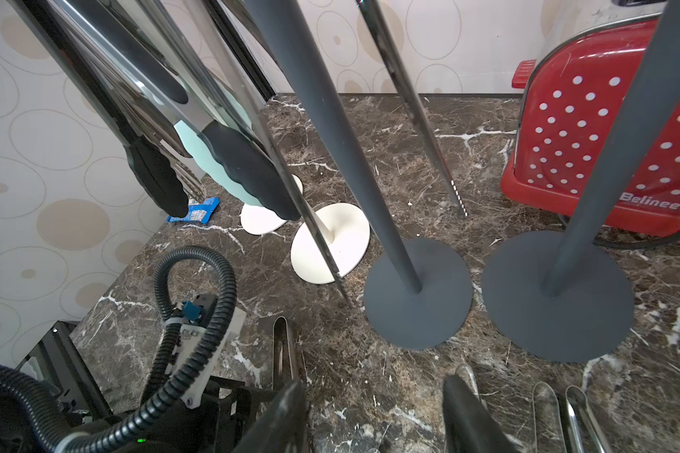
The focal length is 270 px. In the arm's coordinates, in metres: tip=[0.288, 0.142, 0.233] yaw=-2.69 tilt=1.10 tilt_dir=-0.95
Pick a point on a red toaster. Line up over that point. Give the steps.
Red toaster: pixel (576, 82)
Going straight down, the gripper lands at: (445, 422)
Offset right in the picture: about 0.153 m
Offset up in the picture: about 0.210 m
Picture right, in the arm's axes = (cos(yaw), sin(yaw)) = (cos(-2.69), sin(-2.69)) = (-0.900, -0.436)
Picture up, in the arm's axes = (-sin(yaw), cos(yaw)) = (0.436, -0.900)
Move = offset right * picture right + offset up * picture up = 0.153 * (-0.900, -0.436) + 0.210 * (0.436, -0.900) = (-0.046, -0.256) m
Goal = tip + move = (0.288, 0.142) + (-0.046, -0.256) = (0.242, -0.114) m
Distance to move = sqrt((-0.046)^2 + (-0.256)^2) = 0.260 m
Lined up before the move (within 0.02 m)? 0.260 >= 0.02, so no
